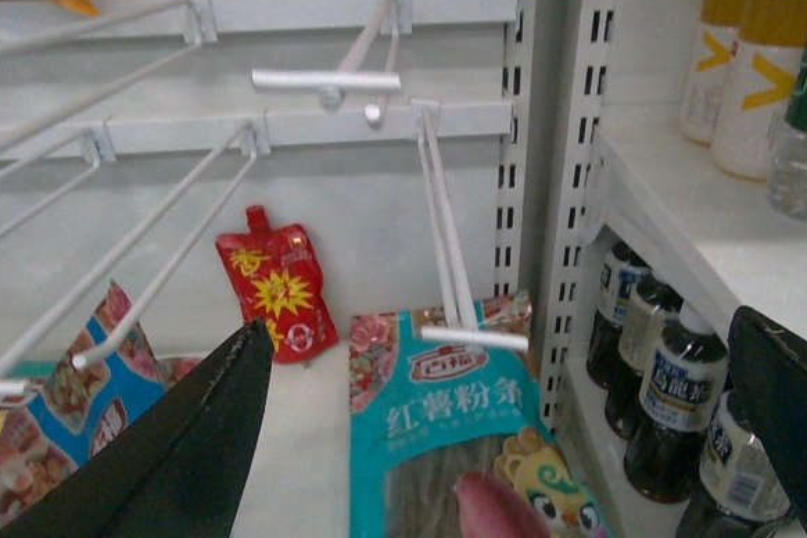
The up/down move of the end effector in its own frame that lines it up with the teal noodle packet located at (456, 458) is 13 in down.
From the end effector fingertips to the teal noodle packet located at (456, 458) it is 15 in.
